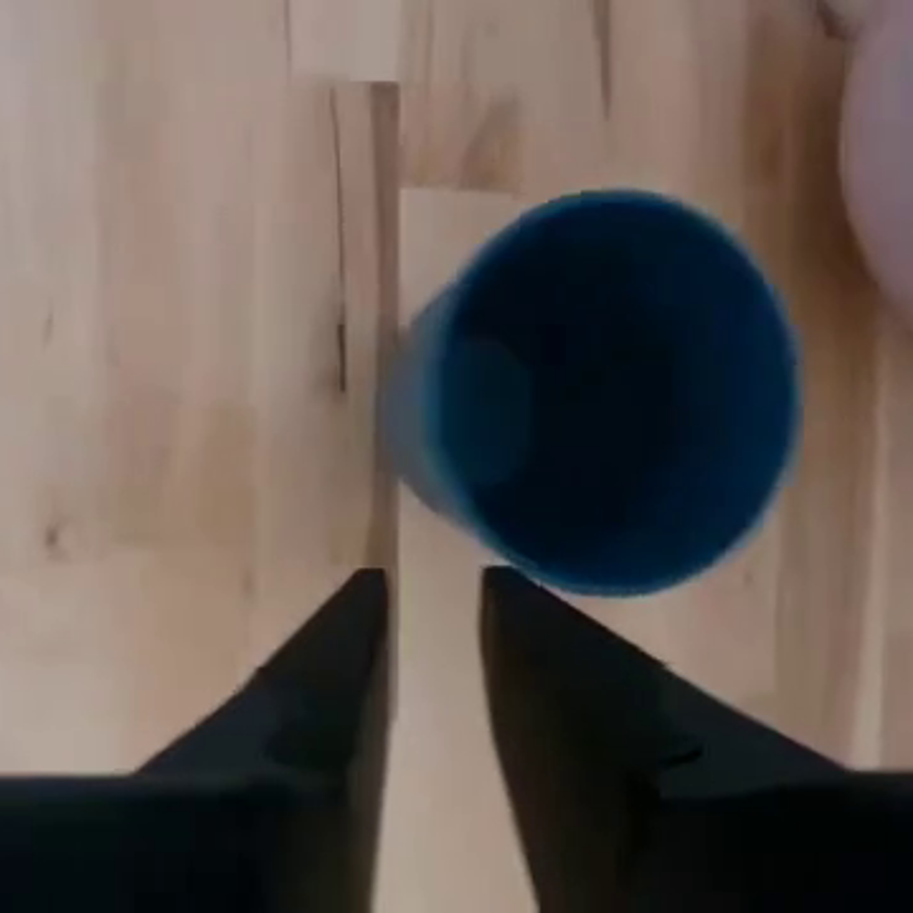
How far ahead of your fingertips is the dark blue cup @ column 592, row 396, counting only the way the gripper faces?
5 in in the pointing direction.
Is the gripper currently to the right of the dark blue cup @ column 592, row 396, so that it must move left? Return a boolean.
False
